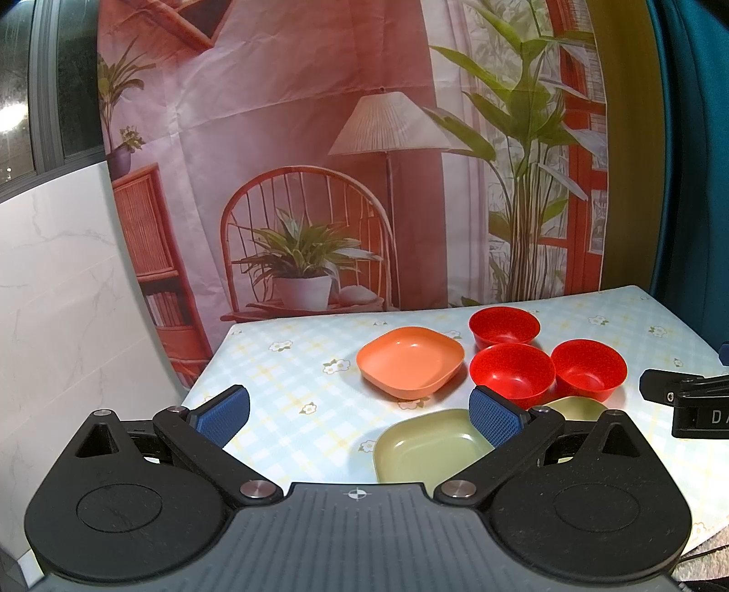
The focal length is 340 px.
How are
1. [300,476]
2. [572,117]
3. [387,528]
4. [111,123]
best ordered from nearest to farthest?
1. [387,528]
2. [300,476]
3. [572,117]
4. [111,123]

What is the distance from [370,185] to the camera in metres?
0.677

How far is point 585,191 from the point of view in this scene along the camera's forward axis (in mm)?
599

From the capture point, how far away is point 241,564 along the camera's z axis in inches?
1.54

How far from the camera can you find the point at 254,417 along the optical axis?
0.470 m

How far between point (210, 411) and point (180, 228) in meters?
0.812

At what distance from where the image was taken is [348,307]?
0.813 meters

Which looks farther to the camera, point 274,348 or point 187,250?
point 187,250

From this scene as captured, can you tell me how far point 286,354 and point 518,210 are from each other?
56.0 centimetres

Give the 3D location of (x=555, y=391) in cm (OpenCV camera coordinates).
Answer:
(26.3, 11.2, 38.9)

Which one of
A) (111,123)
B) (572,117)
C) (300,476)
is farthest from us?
(111,123)

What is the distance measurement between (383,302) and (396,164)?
319 millimetres

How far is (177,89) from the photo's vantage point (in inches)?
23.78

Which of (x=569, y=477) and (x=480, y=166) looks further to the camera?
(x=480, y=166)

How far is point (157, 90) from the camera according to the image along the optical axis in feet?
1.980

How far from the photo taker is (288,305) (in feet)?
2.731

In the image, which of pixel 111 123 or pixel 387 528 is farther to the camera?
pixel 111 123

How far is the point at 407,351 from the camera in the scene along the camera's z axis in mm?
559

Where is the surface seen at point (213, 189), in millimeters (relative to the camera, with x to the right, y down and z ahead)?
(-340, -278, 717)

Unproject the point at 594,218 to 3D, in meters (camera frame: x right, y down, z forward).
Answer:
(0.543, -0.203, 0.621)

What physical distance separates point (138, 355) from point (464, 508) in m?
1.238

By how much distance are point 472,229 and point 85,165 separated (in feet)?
3.811

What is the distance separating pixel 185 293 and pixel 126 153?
1.424 ft
